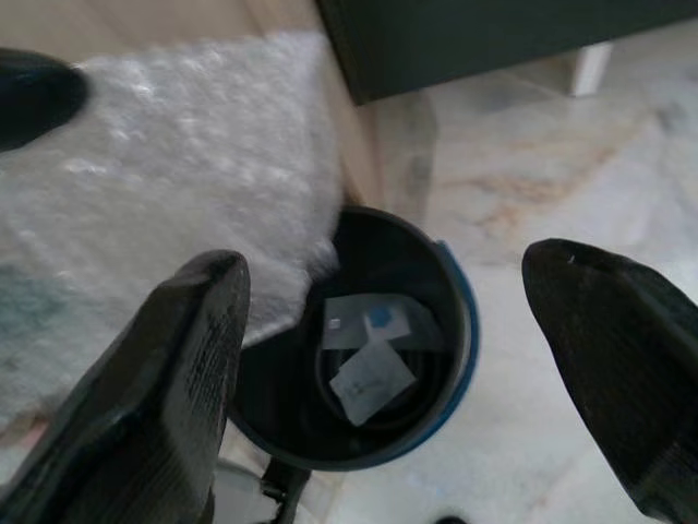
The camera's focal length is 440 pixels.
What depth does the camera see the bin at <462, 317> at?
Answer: The camera is 45.1 centimetres from the bin at <462, 317>.
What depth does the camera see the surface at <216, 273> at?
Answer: The camera is 8.0 centimetres from the surface at <216, 273>.
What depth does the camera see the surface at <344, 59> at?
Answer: The camera is 59.1 centimetres from the surface at <344, 59>.
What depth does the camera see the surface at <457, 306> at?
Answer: The camera is 45.3 centimetres from the surface at <457, 306>.
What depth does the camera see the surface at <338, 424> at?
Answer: The camera is 61.3 centimetres from the surface at <338, 424>.
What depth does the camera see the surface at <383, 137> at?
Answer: The camera is 88.9 centimetres from the surface at <383, 137>.
